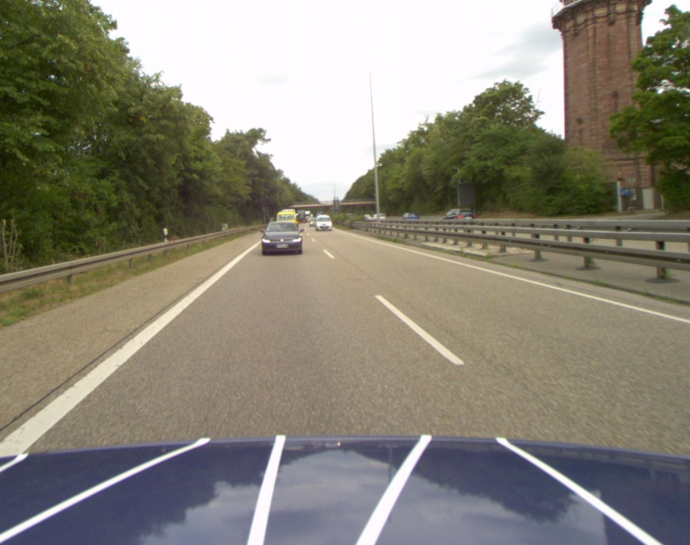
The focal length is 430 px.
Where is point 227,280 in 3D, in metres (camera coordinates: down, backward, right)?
(0.22, -11.68, -3.35)

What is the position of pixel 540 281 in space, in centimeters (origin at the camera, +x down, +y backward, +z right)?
(15, -1108, 445)

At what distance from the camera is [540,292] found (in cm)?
971

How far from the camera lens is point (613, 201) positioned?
41.1 metres

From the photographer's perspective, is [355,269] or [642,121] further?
[642,121]

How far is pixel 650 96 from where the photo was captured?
25789mm

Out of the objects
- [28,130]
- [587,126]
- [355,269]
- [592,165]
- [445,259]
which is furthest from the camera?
[587,126]

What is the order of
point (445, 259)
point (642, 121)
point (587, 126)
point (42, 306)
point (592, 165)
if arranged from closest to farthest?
point (42, 306) → point (445, 259) → point (642, 121) → point (592, 165) → point (587, 126)

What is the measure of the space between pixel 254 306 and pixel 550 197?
1582 inches

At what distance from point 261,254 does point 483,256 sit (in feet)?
30.7

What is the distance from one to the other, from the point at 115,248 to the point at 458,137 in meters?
49.3

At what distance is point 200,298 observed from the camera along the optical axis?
9.18 m

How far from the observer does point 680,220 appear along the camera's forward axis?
28488mm

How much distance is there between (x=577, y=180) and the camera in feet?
133

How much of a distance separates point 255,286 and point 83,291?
4.04 m

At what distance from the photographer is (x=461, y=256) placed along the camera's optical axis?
16.5 meters

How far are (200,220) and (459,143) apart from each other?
37.4 metres

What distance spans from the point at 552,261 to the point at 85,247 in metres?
17.0

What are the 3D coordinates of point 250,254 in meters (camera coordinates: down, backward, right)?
(-0.82, -19.29, -4.47)

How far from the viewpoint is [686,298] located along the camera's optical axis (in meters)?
8.46

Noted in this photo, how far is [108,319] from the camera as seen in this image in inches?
281

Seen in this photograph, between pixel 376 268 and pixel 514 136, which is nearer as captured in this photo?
pixel 376 268

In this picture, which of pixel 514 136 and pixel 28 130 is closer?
pixel 28 130
